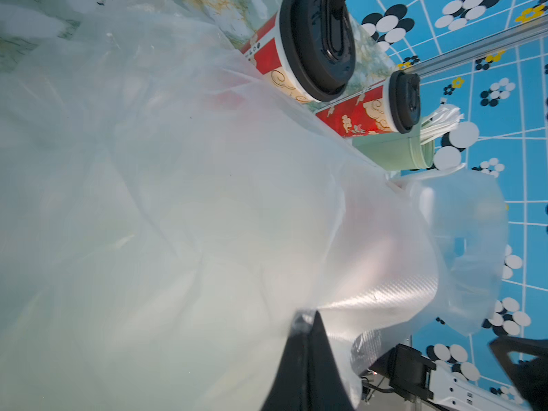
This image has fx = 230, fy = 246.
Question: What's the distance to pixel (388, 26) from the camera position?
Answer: From where the picture was taken, pixel (388, 26) is about 22.6 in away.

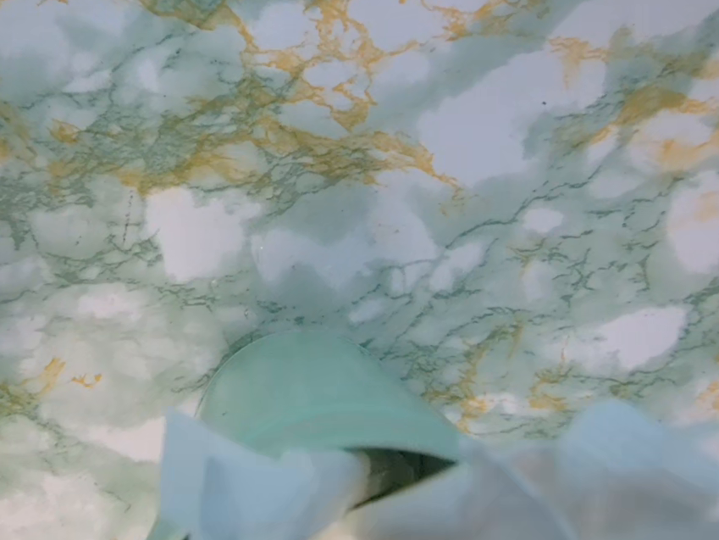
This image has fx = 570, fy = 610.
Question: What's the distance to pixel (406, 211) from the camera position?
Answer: From where the picture was taken, pixel (406, 211) is about 10.8 in away.

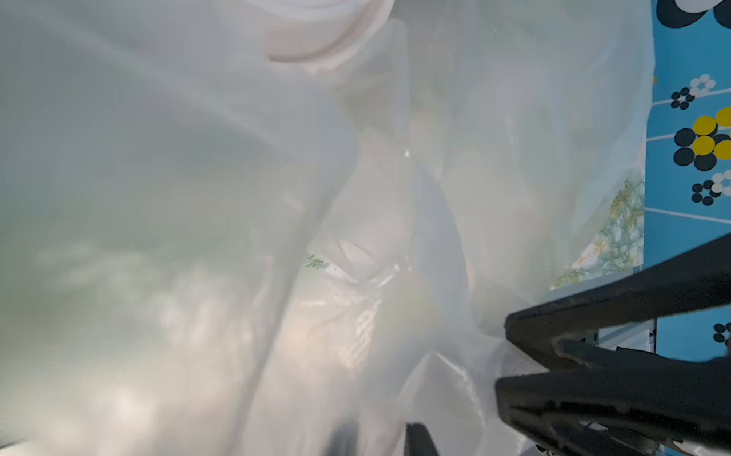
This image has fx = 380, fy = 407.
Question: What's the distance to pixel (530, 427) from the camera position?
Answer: From where the picture was taken, pixel (530, 427) is about 4.3 in away.

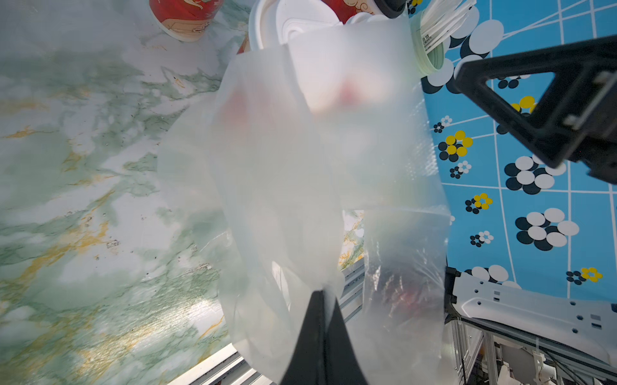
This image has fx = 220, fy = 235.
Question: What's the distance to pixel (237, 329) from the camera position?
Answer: From where the picture was taken, pixel (237, 329) is about 10.5 in away.

